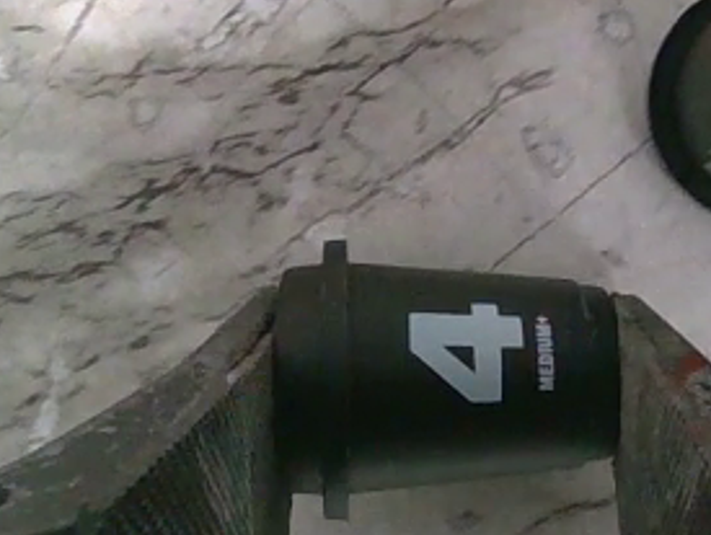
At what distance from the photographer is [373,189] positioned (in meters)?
0.158

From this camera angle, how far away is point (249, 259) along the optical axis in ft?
0.529

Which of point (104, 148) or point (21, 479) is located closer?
point (21, 479)

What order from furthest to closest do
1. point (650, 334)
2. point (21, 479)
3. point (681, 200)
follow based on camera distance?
point (681, 200) > point (650, 334) > point (21, 479)

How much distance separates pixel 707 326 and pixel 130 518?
0.101 meters

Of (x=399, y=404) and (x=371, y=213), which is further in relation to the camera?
(x=371, y=213)

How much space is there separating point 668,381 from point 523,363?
0.96 inches

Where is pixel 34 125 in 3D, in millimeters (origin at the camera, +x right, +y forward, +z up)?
(-51, 167, 23)

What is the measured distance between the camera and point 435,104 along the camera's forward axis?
0.511ft

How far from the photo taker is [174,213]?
16.3cm

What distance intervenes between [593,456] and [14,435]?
9.2 cm

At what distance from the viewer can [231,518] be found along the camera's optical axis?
0.101 metres

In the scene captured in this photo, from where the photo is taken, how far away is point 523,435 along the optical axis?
12.8cm

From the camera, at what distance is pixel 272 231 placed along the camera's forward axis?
16.1cm

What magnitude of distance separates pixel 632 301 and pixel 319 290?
42 mm

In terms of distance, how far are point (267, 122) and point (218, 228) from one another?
0.018 meters

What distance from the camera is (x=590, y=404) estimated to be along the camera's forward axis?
12.8cm

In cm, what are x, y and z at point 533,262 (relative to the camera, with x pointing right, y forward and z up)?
(2.7, 15.3, 0.1)

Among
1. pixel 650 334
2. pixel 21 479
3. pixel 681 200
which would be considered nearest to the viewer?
pixel 21 479

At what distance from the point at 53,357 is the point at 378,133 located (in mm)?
62

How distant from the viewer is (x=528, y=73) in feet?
0.502

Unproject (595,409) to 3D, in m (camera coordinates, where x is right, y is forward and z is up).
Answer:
(0.031, 0.128, -0.018)

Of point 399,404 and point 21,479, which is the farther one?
point 399,404
